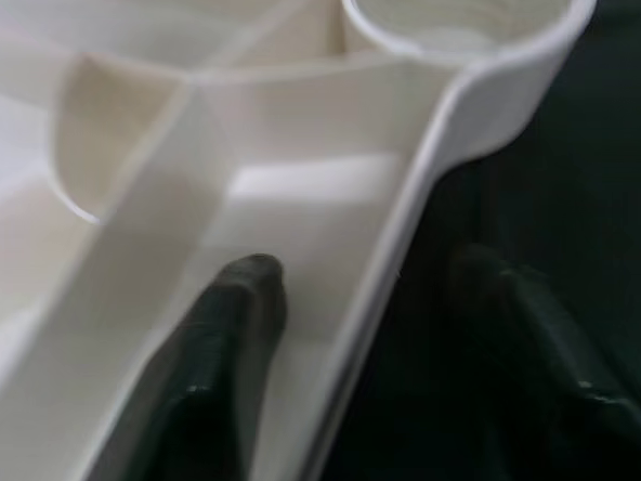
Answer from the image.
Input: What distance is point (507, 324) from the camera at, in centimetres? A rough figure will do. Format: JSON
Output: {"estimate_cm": 7}
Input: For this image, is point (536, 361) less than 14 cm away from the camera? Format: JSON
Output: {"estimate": true}
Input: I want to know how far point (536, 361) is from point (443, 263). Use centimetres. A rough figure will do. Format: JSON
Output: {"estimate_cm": 4}
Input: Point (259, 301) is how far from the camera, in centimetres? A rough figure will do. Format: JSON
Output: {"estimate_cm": 7}
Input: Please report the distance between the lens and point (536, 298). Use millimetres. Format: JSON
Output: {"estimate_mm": 67}
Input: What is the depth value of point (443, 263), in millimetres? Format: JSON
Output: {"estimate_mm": 98}
